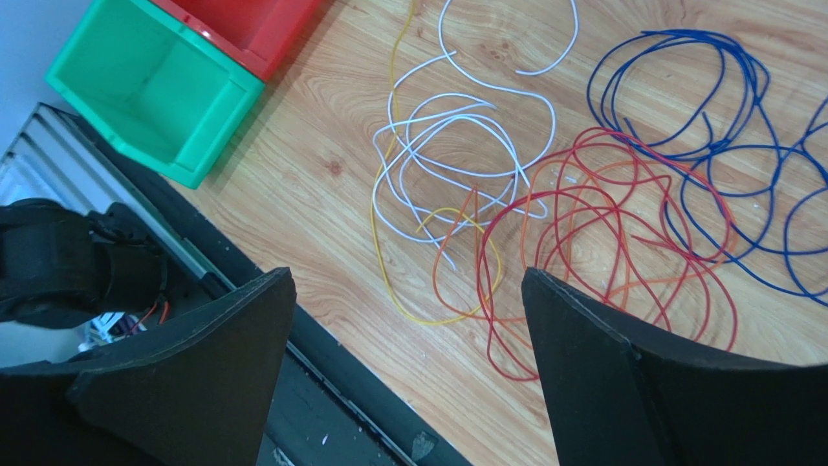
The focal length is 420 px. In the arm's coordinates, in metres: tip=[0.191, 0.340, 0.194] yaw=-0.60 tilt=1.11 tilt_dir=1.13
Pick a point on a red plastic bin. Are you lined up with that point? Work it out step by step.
Red plastic bin: pixel (268, 28)
Where the gripper would land if lowered vertically: (483, 300)
Offset right in the picture ≈ -0.174 m
Offset up in the picture ≈ 0.240 m
Picture right, in the arm's axes = (cos(yaw), sin(yaw)) = (cos(-0.60), sin(-0.60)) = (0.825, -0.565)
Picture up, in the arm's axes = (-sin(yaw), cos(yaw)) = (0.565, 0.825)
Move = offset right · picture right + offset up · picture up = -0.174 · (0.825, -0.565) + 0.240 · (0.565, 0.825) = (-0.008, 0.296) m
Goal = tip + move = (0.191, 0.340) + (-0.008, 0.296) = (0.183, 0.636) m
Distance to move = √((-0.008)² + 0.296²) = 0.296 m
Lined up (within 0.02 m)? 0.296 ≥ 0.02, so no
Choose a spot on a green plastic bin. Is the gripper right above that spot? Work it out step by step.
Green plastic bin: pixel (162, 92)
Where the gripper would land if lowered vertically: (483, 300)
Offset right in the picture ≈ -0.343 m
Offset up in the picture ≈ 0.232 m
Picture right, in the arm's axes = (cos(yaw), sin(yaw)) = (cos(-0.60), sin(-0.60)) = (0.825, -0.565)
Picture up, in the arm's axes = (-sin(yaw), cos(yaw)) = (0.565, 0.825)
Move = offset right · picture right + offset up · picture up = -0.343 · (0.825, -0.565) + 0.232 · (0.565, 0.825) = (-0.152, 0.385) m
Goal = tip + move = (0.191, 0.340) + (-0.152, 0.385) = (0.039, 0.725) m
Distance to move = √((-0.152)² + 0.385²) = 0.414 m
Lined up (within 0.02 m)? 0.414 ≥ 0.02, so no
